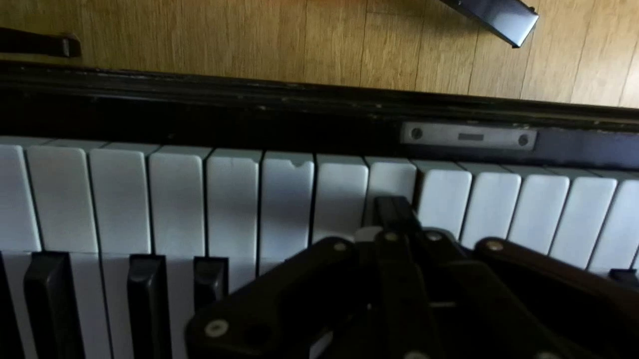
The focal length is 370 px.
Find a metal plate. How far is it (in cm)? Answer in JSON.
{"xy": [469, 137], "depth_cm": 18.0}
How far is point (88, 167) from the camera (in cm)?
15.1
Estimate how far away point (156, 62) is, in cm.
83.9
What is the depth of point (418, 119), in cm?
17.7
